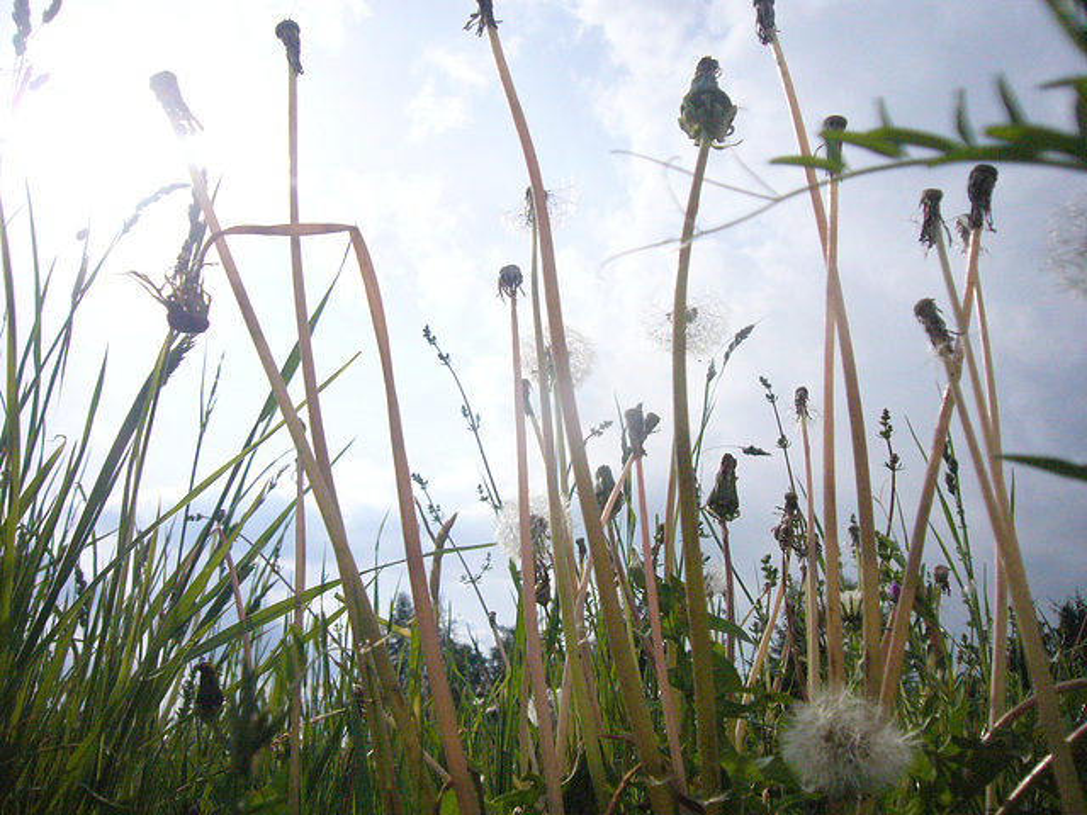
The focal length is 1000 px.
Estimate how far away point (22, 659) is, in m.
0.298
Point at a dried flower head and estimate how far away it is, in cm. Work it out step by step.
Location: (184, 282)
Endpoints: (180, 333), (194, 196)
Apparent size = √((194 - 180)² + (333 - 196)²) = 138 px
Real size ≈ 3.8 cm
Distance = focal length × real size / apparent size = 1000 × 3.8 / 138 = 27.5 cm
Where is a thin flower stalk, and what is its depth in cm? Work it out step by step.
Location: (580, 466)
Endpoints: (491, 24), (654, 812)
Apparent size = √((654 - 491)² + (812 - 24)²) = 805 px
Real size ≈ 20.8 cm
Distance = focal length × real size / apparent size = 1000 × 20.8 / 805 = 25.8 cm
